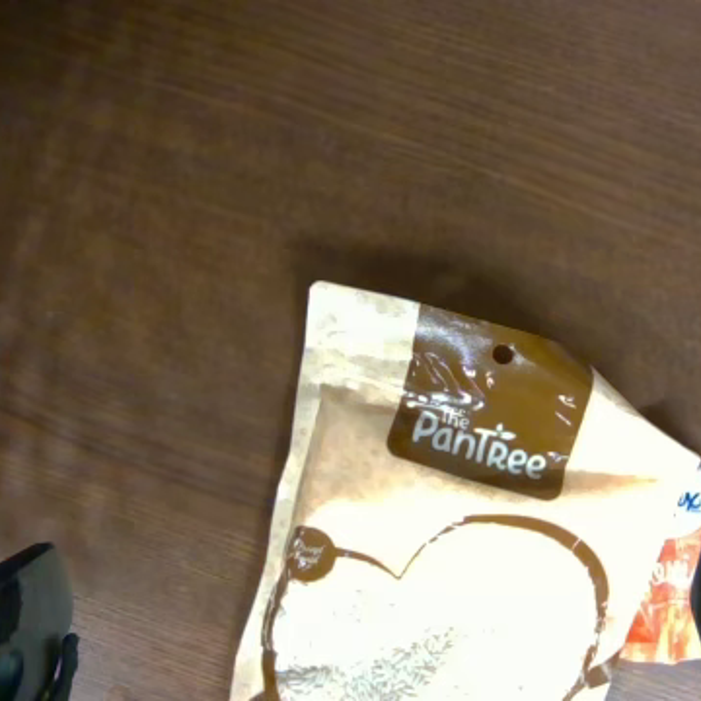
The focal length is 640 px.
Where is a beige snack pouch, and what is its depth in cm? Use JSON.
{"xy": [481, 483], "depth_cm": 24.5}
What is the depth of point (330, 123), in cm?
27.7
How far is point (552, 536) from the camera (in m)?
0.242
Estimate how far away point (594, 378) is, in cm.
23.6
